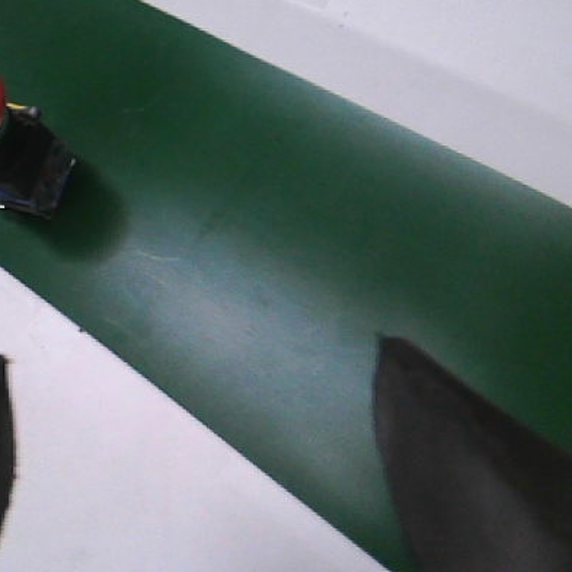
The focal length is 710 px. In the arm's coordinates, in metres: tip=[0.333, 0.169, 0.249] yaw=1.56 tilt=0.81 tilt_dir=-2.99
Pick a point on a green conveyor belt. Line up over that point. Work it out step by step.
Green conveyor belt: pixel (251, 226)
Spot straight below the gripper: (283, 478)
Gap right in the image ~ -0.006 m
Gap up in the image ~ 0.100 m
Image right, in the arm's axes = (cos(yaw), sin(yaw)) = (cos(1.56), sin(1.56)) = (0.011, 1.000)
Image up, in the arm's axes = (-sin(yaw), cos(yaw)) = (-1.000, 0.011)
Move = gap right * image right + gap up * image up = -0.006 * (0.011, 1.000) + 0.100 * (-1.000, 0.011) = (-0.100, -0.005) m
Goal = tip + move = (0.333, 0.169) + (-0.100, -0.005) = (0.233, 0.164) m
Length of the move = sqrt((-0.100)**2 + (-0.005)**2) = 0.100 m
Lined up already (within 0.02 m)? 0.100 >= 0.02, so no
